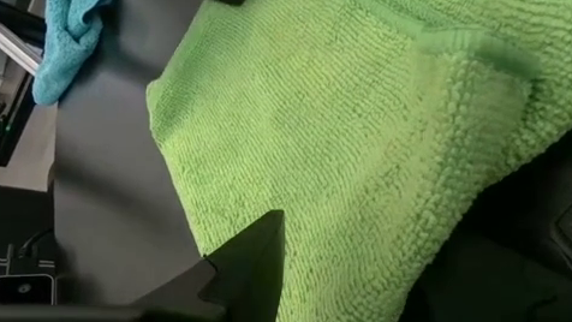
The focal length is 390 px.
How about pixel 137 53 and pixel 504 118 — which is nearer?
pixel 504 118

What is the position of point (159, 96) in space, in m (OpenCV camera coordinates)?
(-0.076, -0.039, 0.239)

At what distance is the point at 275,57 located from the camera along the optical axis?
188 mm

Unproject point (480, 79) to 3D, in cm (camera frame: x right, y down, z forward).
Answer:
(4.6, -1.9, 8.8)

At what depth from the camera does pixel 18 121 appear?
684mm

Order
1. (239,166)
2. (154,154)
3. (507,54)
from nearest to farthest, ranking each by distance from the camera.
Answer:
(507,54) → (239,166) → (154,154)

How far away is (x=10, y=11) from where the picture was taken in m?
0.565

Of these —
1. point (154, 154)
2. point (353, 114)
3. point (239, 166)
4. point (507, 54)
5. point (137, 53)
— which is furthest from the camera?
point (137, 53)

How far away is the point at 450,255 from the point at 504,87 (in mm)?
42

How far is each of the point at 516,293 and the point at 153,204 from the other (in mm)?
229

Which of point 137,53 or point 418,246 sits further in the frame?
point 137,53

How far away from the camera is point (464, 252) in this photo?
0.252 feet

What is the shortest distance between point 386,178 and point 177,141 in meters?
0.145

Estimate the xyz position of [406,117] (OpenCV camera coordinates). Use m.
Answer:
(0.038, -0.014, 0.120)

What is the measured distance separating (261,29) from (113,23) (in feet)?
0.952

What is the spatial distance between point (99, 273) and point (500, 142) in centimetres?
29.1

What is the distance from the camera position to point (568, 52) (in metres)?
0.088

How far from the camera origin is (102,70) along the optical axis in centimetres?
40.9

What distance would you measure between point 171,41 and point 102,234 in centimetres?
15.6

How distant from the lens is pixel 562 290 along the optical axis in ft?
0.194

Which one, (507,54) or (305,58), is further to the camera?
(305,58)

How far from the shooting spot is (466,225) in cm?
10.6

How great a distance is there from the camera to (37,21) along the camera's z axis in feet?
1.920
